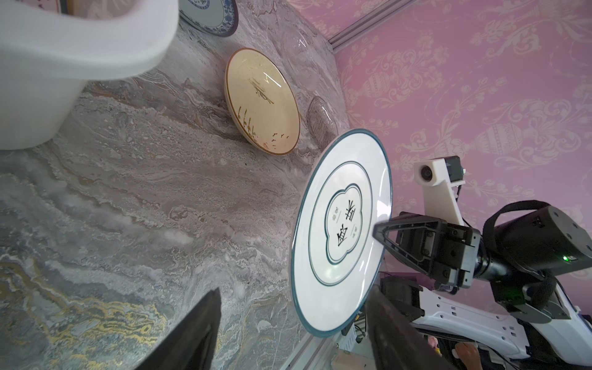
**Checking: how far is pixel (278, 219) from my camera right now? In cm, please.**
Looks like 38.2 centimeters.

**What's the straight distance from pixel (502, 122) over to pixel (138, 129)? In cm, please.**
84.3 centimeters or so.

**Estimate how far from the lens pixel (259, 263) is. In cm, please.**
It's roughly 32.8 centimeters from the lens.

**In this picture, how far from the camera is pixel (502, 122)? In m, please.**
Depth: 0.583 meters.

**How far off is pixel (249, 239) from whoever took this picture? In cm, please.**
About 32.0 centimeters from the camera.

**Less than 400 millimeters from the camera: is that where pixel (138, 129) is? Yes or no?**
yes

